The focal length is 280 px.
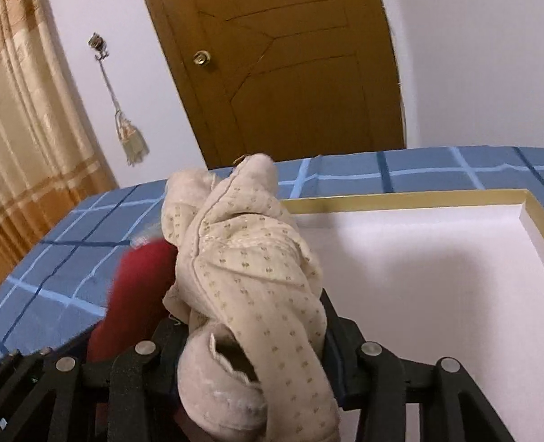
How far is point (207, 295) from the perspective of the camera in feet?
0.250

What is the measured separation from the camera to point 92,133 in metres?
0.964

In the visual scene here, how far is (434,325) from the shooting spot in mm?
128

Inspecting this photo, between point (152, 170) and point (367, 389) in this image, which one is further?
point (152, 170)

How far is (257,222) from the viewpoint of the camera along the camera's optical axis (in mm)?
96

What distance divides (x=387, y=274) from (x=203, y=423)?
0.479ft

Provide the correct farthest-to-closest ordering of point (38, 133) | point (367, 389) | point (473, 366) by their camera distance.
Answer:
point (38, 133), point (473, 366), point (367, 389)

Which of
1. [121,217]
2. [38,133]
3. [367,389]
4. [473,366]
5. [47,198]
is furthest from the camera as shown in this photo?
[47,198]

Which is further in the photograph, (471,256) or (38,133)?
(38,133)

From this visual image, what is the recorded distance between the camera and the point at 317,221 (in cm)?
23.2

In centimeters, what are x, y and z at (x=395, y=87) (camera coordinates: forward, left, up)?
(99.3, -52.8, 55.9)

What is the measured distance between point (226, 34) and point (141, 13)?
348 millimetres

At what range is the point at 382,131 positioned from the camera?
109.7 cm

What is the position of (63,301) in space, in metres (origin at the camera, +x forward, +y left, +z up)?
(0.222, 0.215, -0.084)

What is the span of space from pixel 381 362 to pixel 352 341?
15 millimetres

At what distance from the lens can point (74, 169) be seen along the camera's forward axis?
2.965 ft

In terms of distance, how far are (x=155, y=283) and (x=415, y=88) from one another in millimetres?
1241

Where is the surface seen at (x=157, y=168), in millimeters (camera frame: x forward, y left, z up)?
(1097, 480, 225)

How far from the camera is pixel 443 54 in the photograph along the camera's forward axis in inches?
27.69

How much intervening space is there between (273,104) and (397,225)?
929 mm

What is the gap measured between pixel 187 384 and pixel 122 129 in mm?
1155

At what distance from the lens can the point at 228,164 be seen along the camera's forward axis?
3.682ft

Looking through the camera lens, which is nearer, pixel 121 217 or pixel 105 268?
pixel 105 268
